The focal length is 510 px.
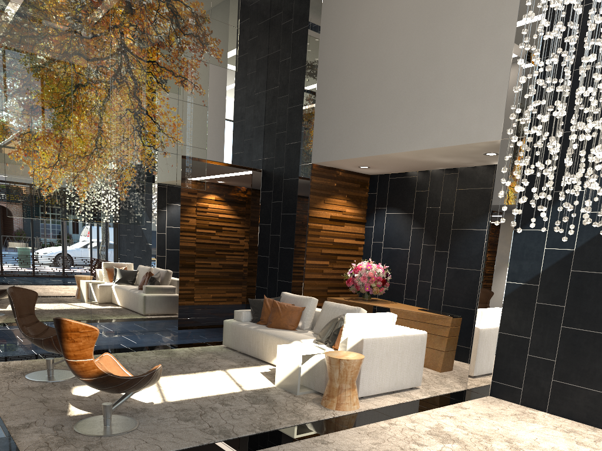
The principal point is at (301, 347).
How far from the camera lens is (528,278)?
5327 mm

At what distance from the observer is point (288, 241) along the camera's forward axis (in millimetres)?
8485

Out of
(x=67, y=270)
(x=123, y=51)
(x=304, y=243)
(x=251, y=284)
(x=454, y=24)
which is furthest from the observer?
(x=251, y=284)

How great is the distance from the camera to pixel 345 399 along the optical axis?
4.88 metres

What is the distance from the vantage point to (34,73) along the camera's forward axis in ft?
19.0

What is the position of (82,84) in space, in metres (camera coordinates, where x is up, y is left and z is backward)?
(3.17, 2.63, -6.11)

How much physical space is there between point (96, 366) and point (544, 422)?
4.11 metres

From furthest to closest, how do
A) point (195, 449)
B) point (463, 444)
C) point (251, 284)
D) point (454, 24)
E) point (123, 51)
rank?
point (251, 284), point (123, 51), point (454, 24), point (463, 444), point (195, 449)

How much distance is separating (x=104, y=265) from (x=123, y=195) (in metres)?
1.35

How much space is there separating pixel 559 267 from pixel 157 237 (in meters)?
5.74

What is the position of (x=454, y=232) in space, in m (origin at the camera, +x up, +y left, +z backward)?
(1.69, -2.26, -7.47)

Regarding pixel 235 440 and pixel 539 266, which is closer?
pixel 235 440

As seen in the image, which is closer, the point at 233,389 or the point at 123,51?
the point at 233,389

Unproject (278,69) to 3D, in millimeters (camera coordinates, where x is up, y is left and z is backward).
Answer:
(4597, 374, -8368)

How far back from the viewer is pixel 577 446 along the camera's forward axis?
4370 mm

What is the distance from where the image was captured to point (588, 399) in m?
4.95

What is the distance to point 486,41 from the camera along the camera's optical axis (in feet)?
18.1

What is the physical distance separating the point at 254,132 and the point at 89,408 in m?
6.07

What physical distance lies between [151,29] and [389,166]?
12.2 feet

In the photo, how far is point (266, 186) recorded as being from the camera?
29.1ft

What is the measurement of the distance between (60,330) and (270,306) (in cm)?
362

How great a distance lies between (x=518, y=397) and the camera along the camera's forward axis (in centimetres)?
550

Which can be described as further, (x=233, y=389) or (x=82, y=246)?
(x=82, y=246)
